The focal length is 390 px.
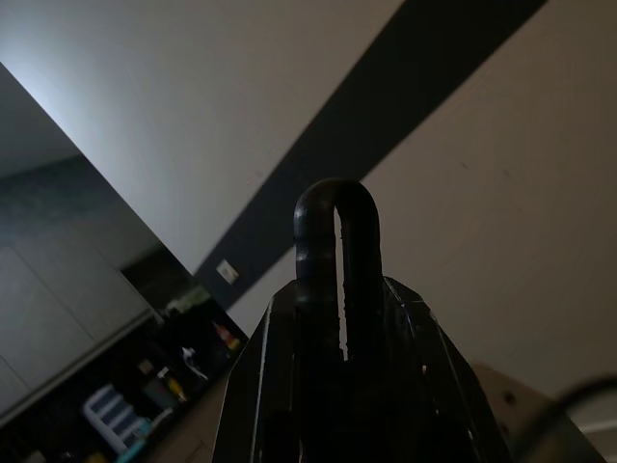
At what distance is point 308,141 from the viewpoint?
1060mm

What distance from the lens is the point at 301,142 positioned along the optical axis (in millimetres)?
1074

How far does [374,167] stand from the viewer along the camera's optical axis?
97.3 cm

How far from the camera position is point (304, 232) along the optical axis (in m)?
0.10

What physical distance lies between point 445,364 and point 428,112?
2.854ft

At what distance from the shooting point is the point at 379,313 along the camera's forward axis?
0.09 meters

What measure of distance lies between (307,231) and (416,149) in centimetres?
86.5

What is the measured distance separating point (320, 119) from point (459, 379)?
997 mm

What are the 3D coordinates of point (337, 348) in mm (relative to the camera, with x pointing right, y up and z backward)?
(6, -25, -84)

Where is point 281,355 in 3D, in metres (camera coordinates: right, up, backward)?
(-0.005, -0.023, -0.073)

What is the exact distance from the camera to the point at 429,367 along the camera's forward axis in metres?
0.07

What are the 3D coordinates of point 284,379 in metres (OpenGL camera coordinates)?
(-0.004, -0.026, -0.068)

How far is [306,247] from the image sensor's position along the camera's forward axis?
3.72 inches

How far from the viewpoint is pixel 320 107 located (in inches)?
39.51

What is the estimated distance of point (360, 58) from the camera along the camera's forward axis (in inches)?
35.59
